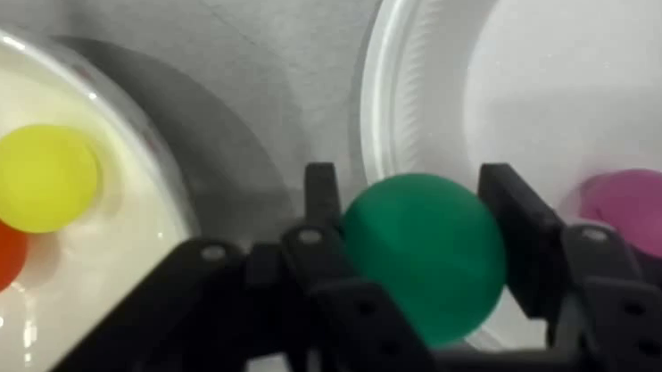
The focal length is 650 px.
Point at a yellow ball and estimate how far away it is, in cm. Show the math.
Location: (39, 178)
Edge pixels: (38, 234), (46, 124)
Size in the image = sqrt((46 - 38)^2 + (234 - 124)^2) = 110 px
Actual size ≈ 4.0 cm
Depth = focal length * actual size / size in the image = 650 * 4.0 / 110 = 23.6 cm
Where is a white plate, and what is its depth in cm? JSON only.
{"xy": [416, 66], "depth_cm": 23.1}
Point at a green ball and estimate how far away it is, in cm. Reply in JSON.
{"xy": [424, 256], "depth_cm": 14.3}
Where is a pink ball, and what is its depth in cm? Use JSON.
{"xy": [645, 210], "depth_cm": 22.4}
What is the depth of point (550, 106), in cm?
24.1
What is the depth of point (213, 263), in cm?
11.6
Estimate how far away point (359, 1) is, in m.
0.240
